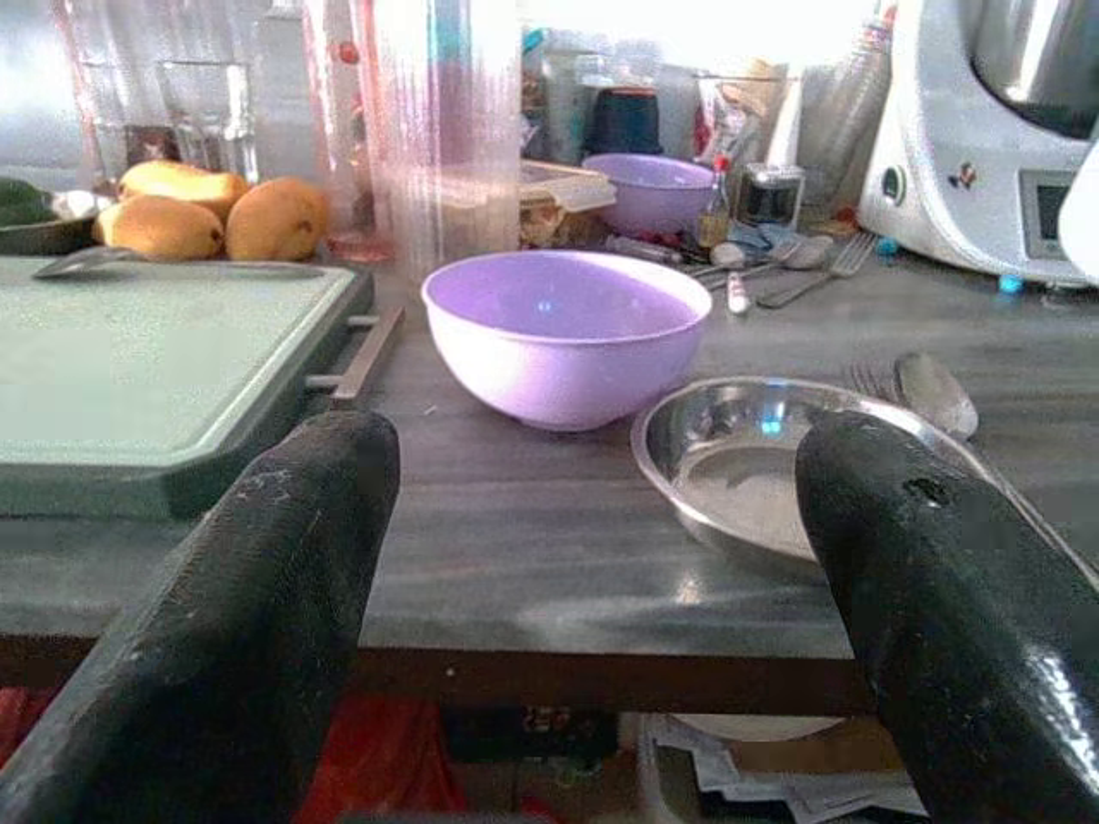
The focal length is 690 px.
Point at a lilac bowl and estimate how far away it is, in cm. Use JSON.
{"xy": [567, 342], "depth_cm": 27.9}
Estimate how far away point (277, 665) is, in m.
0.062
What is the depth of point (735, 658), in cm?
24.1
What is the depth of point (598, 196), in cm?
58.8
